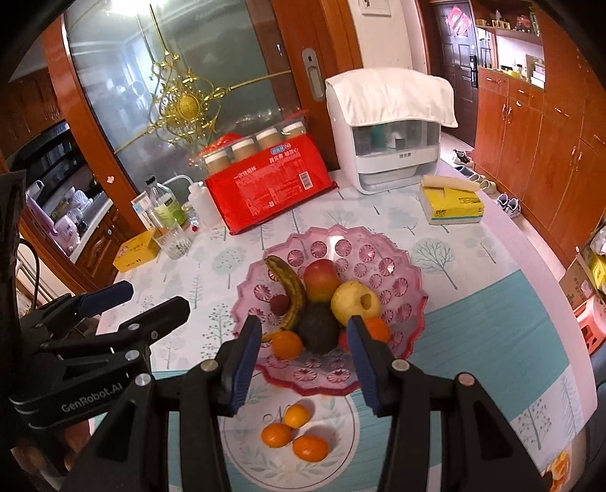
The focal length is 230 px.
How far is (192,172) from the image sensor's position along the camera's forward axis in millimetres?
639

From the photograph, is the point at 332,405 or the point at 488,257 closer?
the point at 332,405

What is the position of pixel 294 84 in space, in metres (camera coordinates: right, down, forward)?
(-0.025, -0.474, 0.489)

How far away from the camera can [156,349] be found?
15.20 inches

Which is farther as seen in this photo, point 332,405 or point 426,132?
point 426,132

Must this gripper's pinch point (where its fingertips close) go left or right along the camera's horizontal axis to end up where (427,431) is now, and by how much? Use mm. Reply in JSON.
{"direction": "right", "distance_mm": 34}

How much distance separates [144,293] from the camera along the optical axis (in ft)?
1.66

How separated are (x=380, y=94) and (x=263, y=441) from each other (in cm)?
61.7

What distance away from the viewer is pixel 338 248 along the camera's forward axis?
0.40m

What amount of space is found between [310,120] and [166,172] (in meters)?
0.47

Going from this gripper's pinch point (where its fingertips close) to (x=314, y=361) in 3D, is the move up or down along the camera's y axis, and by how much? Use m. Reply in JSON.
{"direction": "down", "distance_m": 0.102}

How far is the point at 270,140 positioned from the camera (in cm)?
48.8

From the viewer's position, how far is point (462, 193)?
398 millimetres

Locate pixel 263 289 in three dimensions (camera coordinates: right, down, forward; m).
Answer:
(-0.066, 0.048, 0.374)

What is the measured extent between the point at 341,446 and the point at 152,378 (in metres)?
0.28

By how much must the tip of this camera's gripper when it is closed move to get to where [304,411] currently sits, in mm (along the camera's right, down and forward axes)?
(0, 158, 123)

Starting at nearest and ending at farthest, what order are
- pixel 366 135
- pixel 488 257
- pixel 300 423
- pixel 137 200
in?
1. pixel 300 423
2. pixel 488 257
3. pixel 366 135
4. pixel 137 200

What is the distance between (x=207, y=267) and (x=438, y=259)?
0.49m

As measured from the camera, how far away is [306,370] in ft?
0.91

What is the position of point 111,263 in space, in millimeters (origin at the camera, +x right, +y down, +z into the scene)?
(-1362, 18, 1223)

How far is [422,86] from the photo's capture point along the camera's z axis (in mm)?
347

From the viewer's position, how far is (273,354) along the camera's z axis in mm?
293

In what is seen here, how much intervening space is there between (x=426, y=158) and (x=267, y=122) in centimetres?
44.2

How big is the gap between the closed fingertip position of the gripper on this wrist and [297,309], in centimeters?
21.8

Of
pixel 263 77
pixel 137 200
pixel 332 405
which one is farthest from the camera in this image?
pixel 137 200

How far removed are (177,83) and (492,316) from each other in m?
0.88

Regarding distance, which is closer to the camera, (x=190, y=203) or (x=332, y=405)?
(x=332, y=405)
